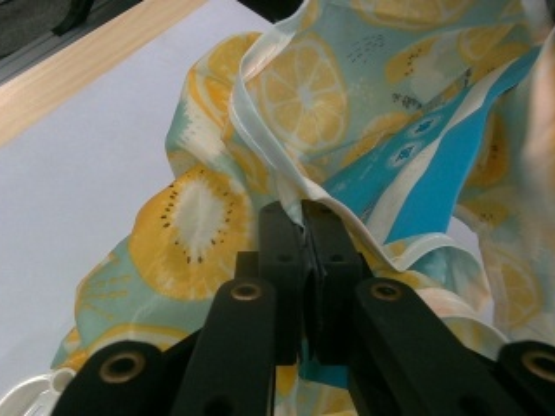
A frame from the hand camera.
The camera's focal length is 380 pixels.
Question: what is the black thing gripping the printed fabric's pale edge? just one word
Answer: gripper

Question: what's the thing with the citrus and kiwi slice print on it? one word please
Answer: bag

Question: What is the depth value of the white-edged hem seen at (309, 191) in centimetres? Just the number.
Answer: 10.0

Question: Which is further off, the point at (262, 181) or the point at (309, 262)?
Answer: point at (262, 181)

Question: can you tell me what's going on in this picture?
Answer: a black gripper is holding the edge of a fruit-patterned bag with something blue and white inside, over a pale surface.

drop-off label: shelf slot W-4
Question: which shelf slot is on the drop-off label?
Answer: the label says shelf slot W-4.

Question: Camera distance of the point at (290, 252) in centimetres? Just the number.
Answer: 8.4

